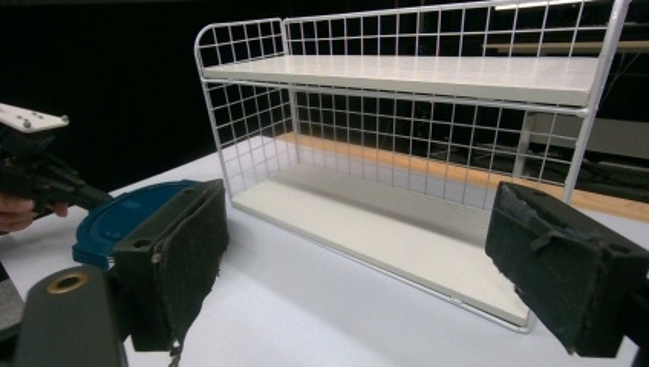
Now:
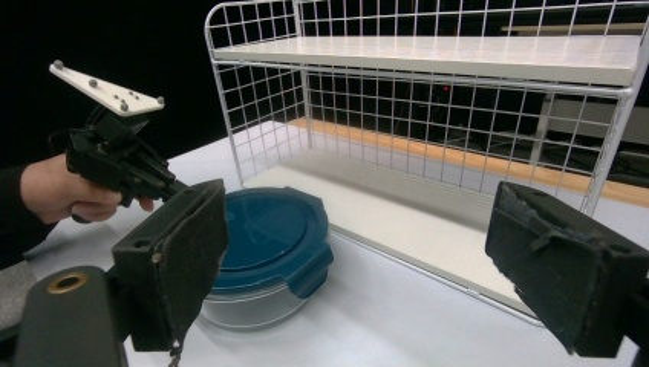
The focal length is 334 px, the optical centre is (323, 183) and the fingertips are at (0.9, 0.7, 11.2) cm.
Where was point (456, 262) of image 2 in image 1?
[441, 272]
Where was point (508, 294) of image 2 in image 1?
[493, 301]
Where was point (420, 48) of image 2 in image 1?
[401, 68]
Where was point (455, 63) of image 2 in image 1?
[433, 84]
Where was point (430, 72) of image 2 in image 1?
[412, 92]
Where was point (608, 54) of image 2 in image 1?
[569, 75]
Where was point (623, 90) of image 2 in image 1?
[581, 110]
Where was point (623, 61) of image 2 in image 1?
[581, 83]
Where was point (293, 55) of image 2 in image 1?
[280, 75]
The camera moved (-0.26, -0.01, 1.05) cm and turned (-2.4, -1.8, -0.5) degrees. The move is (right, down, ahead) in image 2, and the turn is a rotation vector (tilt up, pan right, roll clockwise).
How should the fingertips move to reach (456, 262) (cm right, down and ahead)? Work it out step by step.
In image 1: (441, 272)
Lens distortion: small
With the camera's turn undone = (441, 272) rotated by (2.4, 1.8, 0.5) degrees = (451, 259)
Shift in x = 451 - 456 = -5 px, too small to triangulate
Estimated depth ≈ 31.5 cm
Right of the camera = (x - centre x) * depth / focal length = (456 - 323) * 31.5 / 334 = 12.5 cm
Down from the camera = (y - centre y) * depth / focal length = (262 - 183) * 31.5 / 334 = 7.5 cm
Offset = (right, down, depth) - fingertips = (12.5, 7.5, 31.5) - (0.9, 0.7, 11.2) = (11.6, 6.8, 20.3) cm
Would the fingertips close on that exact spot? no
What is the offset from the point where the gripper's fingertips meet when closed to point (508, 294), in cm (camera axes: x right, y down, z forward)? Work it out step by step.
In image 1: (493, 301)
Lens distortion: small
With the camera's turn undone = (493, 301) rotated by (2.4, 1.8, 0.5) degrees = (503, 289)
Shift in x = 503 - 508 = -5 px, too small to triangulate
Estimated depth ≈ 27.8 cm
Right of the camera ≈ 15.6 cm
Down from the camera ≈ 9.4 cm
Offset = (right, down, depth) - fingertips = (15.6, 9.4, 27.8) - (0.9, 0.7, 11.2) = (14.7, 8.7, 16.6) cm
Would the fingertips close on that exact spot? no
